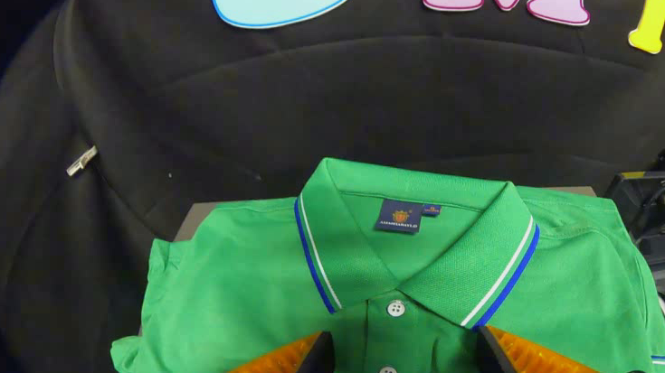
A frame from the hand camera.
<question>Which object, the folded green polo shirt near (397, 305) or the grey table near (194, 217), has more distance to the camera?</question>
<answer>the grey table</answer>
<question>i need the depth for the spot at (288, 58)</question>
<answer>22.2 inches</answer>
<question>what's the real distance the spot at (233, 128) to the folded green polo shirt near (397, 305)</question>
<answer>26.6 inches</answer>
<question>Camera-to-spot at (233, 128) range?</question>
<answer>27.7 inches</answer>
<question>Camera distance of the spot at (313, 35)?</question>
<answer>20.6 inches</answer>
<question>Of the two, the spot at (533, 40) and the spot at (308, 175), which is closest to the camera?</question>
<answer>the spot at (533, 40)</answer>
